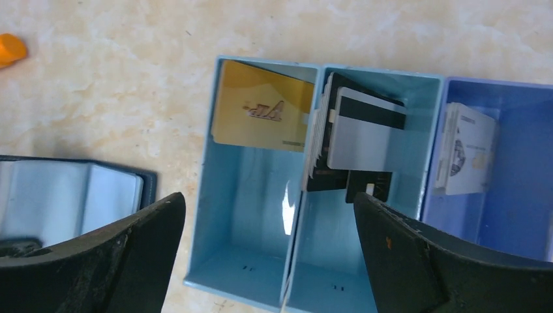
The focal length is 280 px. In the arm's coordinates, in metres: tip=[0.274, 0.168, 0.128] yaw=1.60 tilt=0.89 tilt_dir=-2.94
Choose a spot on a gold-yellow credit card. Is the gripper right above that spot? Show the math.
Gold-yellow credit card: at (263, 98)
Going straight down, the gripper lands at: (296, 181)
Gap right in the image ≈ -0.016 m
Gap up in the image ≈ 0.064 m
Image right, in the arm's axes = (cos(yaw), sin(yaw)) = (cos(1.60), sin(1.60)) = (-0.029, 1.000)
Image up, in the arm's axes = (-sin(yaw), cos(yaw)) = (-1.000, -0.029)
Move = gap right × image right + gap up × image up = -0.016 × (-0.029, 1.000) + 0.064 × (-1.000, -0.029) = (-0.064, -0.018) m
Target = tip + move = (0.274, 0.168) + (-0.064, -0.018) = (0.210, 0.150) m
Distance to move = √((-0.064)² + (-0.018)²) = 0.066 m
Lined up (within 0.02 m)? 0.066 ≥ 0.02, so no
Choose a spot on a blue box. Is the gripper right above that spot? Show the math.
Blue box: at (500, 218)
Going straight down, the gripper lands at: (296, 181)
Gap right in the image ≈ 0.156 m
Gap up in the image ≈ -0.023 m
Image right, in the arm's axes = (cos(yaw), sin(yaw)) = (cos(1.60), sin(1.60)) = (-0.029, 1.000)
Image up, in the arm's axes = (-sin(yaw), cos(yaw)) = (-1.000, -0.029)
Move = gap right × image right + gap up × image up = 0.156 × (-0.029, 1.000) + (-0.023) × (-1.000, -0.029) = (0.018, 0.157) m
Target = tip + move = (0.274, 0.168) + (0.018, 0.157) = (0.292, 0.325) m
Distance to move = √(0.018² + 0.157²) = 0.158 m
Lined up (within 0.02 m)? 0.158 ≥ 0.02, so no
